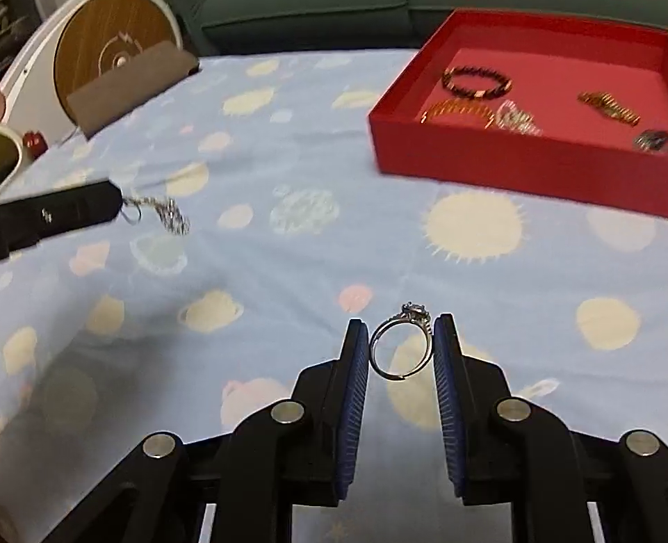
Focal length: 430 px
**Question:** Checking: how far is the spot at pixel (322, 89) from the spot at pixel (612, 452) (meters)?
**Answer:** 0.429m

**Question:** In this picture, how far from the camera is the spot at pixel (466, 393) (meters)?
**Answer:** 0.087m

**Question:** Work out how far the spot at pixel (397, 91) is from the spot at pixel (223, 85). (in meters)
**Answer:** 0.294m

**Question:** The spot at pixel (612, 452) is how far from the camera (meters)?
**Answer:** 0.064m

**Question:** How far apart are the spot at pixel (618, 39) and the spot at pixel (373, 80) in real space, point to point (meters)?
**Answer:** 0.266m

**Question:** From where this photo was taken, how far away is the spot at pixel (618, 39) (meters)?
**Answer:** 0.313m

